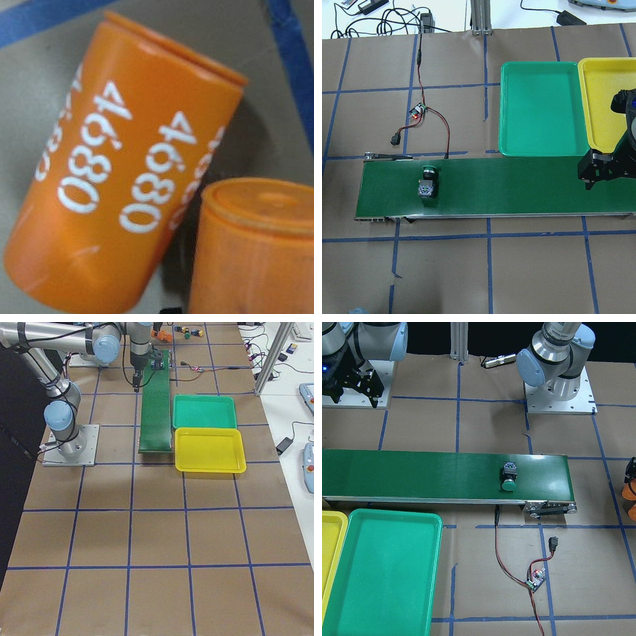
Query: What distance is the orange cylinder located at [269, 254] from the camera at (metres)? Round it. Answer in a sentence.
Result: From the lens, the orange cylinder located at [269, 254] is about 0.12 metres away.
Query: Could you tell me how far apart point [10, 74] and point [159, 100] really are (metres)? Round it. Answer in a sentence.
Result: Taking depth into account, point [10, 74] and point [159, 100] are 0.06 metres apart.
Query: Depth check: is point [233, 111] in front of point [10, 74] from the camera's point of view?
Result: yes
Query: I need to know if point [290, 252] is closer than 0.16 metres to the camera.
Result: yes
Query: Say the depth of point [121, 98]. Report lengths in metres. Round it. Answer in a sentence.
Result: The camera sees point [121, 98] at a depth of 0.12 metres.
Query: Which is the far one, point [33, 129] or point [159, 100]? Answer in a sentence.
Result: From the camera's viewpoint, the farther of point [33, 129] and point [159, 100] is point [33, 129].
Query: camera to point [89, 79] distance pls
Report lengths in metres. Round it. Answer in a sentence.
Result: Seen from the camera, point [89, 79] lies at a depth of 0.13 metres.
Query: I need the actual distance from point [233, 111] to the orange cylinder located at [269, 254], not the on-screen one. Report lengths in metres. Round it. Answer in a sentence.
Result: The distance separating point [233, 111] and the orange cylinder located at [269, 254] is roughly 0.04 metres.
